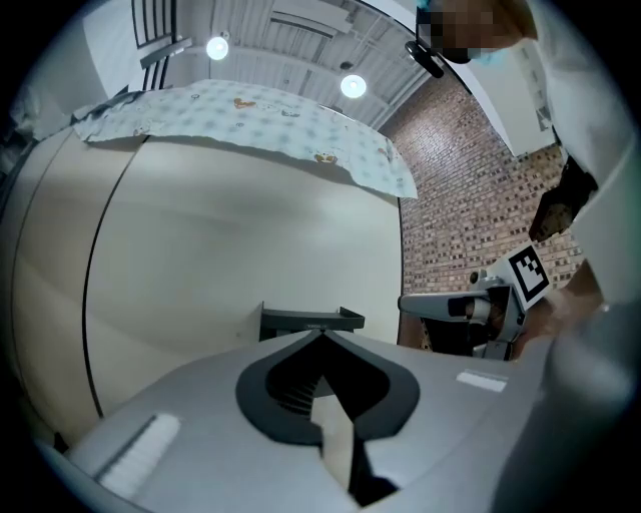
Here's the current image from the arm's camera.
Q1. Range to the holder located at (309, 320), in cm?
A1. It's roughly 21.4 cm from the lens.

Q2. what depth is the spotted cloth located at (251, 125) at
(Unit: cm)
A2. The camera is 34.1 cm from the spotted cloth located at (251, 125).

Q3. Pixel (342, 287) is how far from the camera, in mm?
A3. Roughly 360 mm from the viewpoint.

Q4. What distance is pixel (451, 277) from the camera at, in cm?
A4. Maybe 143.8 cm.

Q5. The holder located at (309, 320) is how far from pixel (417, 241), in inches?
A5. ~91.7 in

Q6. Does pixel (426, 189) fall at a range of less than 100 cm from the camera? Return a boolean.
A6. False

